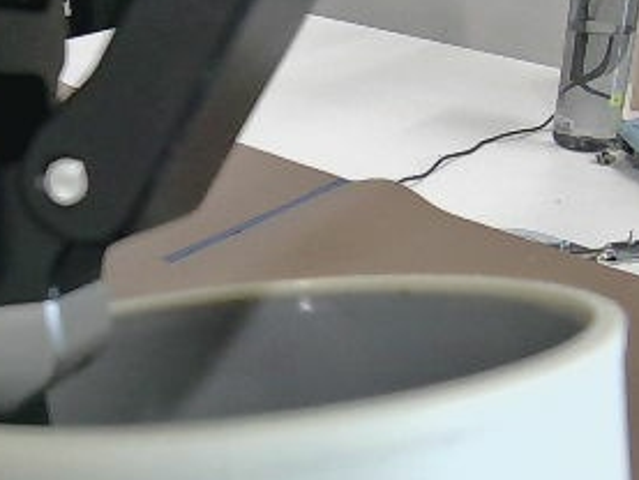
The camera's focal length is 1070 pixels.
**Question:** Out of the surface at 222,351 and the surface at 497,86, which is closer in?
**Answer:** the surface at 222,351

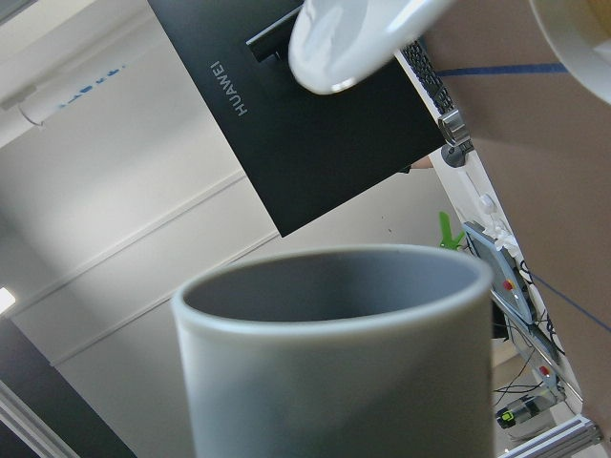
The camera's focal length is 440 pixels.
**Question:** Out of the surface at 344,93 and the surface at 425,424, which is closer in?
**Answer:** the surface at 425,424

